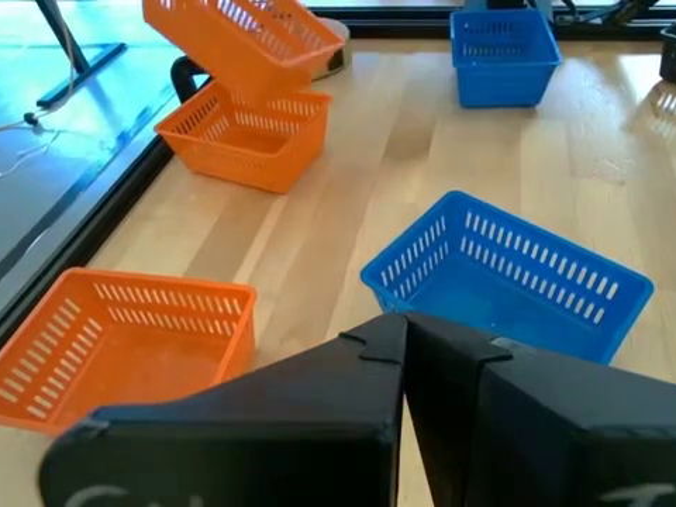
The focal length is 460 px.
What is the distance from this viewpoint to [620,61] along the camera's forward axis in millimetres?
576

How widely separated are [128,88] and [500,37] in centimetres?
267.6

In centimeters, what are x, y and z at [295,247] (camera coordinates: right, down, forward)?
(-3.9, -0.6, 41.9)

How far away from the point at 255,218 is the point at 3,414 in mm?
246

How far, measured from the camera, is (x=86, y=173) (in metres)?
2.146

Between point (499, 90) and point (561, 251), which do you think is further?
point (499, 90)

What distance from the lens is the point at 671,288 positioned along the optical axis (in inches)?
13.20

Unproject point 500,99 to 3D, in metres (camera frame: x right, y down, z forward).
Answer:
(0.191, -0.181, 0.525)

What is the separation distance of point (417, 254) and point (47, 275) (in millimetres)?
318

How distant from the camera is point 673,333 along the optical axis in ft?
1.017

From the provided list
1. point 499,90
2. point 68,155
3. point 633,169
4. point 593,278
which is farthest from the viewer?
point 68,155

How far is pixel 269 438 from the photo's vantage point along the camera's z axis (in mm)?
36

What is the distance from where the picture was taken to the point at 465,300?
0.350 metres

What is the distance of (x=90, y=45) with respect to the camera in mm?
3204

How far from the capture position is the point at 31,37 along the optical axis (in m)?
3.372

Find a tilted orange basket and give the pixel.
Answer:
[244, 33]

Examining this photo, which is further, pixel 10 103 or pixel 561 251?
pixel 10 103

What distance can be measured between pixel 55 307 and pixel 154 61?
306.8cm
